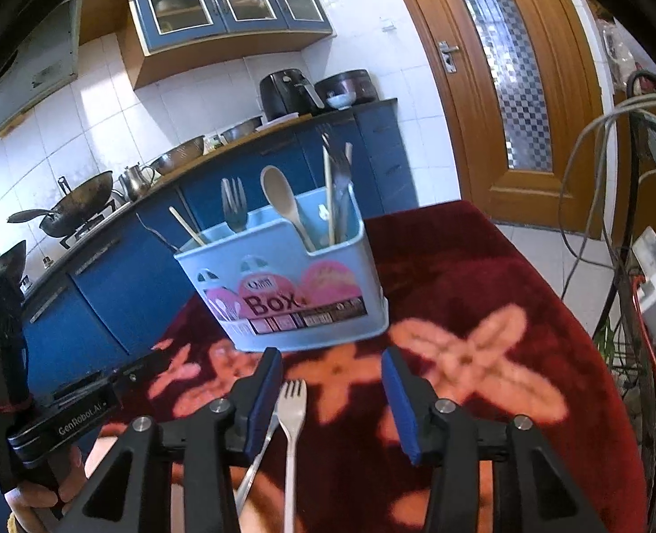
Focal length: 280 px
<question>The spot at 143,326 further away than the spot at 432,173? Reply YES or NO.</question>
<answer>NO</answer>
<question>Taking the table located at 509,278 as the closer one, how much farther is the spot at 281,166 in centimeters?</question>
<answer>Roughly 63.5 cm</answer>
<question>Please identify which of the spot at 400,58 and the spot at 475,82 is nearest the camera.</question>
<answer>The spot at 475,82</answer>
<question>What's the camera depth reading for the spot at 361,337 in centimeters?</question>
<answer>Roughly 27.0 cm</answer>
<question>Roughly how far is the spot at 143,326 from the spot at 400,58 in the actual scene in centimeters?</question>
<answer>Roughly 165.9 cm</answer>
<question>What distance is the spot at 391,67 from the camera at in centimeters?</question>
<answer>Roughly 120.8 cm</answer>
